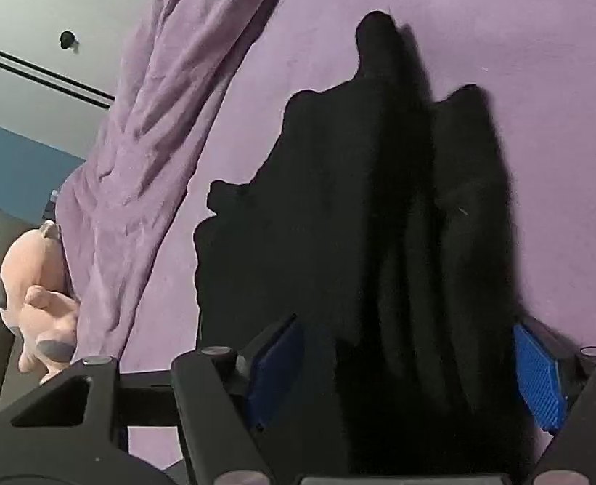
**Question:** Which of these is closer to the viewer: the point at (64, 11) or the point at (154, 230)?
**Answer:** point at (154, 230)

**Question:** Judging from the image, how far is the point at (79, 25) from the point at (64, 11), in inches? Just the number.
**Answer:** 3.7

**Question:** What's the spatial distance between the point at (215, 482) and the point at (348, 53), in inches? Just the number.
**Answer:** 11.5

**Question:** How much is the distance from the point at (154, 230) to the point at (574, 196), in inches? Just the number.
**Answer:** 31.6

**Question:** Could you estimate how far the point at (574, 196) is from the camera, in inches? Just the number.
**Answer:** 5.1

